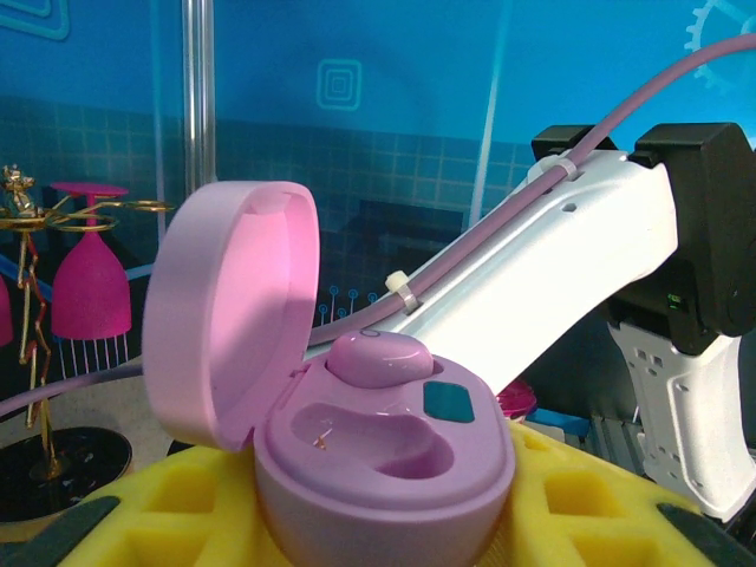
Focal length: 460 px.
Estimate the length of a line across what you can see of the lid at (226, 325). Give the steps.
Physical span ≈ 3.8 cm
Endpoints: (205, 444), (252, 182)
Apparent span = √((252 - 205)² + (444 - 182)²) = 266 px
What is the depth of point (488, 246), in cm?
19.2
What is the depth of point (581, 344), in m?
0.705
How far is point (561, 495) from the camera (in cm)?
7.0
